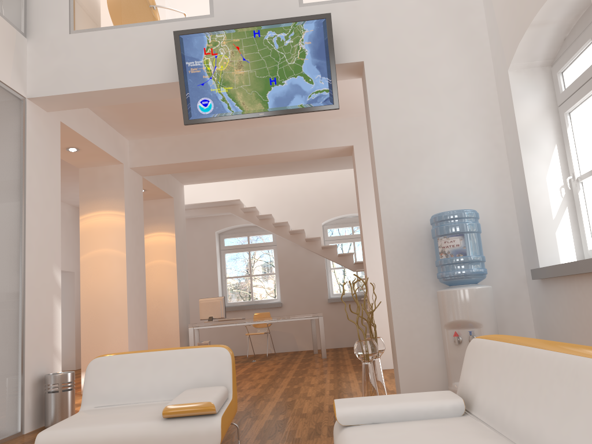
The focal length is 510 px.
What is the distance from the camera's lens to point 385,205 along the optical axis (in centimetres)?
439

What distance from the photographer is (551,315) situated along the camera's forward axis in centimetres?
378

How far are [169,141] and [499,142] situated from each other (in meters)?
4.55

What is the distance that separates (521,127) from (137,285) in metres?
5.26

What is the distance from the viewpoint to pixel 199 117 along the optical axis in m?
4.57

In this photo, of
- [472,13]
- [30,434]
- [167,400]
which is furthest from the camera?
[472,13]

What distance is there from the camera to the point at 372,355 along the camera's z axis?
4186 millimetres

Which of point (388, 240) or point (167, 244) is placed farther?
point (167, 244)

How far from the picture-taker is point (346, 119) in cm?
710

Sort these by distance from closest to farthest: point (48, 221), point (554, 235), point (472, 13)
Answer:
point (554, 235)
point (472, 13)
point (48, 221)

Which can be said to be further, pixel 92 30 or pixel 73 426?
pixel 92 30

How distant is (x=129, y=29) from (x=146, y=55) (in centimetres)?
33

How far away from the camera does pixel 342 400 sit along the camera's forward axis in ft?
7.51

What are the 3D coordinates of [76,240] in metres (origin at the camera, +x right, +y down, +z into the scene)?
(-4.68, 0.40, 10.95)

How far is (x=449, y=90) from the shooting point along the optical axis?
452 centimetres

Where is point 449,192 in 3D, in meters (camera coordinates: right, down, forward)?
(1.31, -0.25, 4.37)

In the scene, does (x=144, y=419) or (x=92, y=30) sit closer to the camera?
(x=144, y=419)

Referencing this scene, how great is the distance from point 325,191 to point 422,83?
6489 millimetres

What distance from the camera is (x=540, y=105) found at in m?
4.12

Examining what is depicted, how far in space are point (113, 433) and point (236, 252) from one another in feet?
28.7

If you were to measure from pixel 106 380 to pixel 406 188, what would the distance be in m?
2.76

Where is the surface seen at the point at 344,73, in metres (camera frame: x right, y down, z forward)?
(0.46, -1.40, 4.84)

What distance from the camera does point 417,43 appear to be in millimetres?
4608
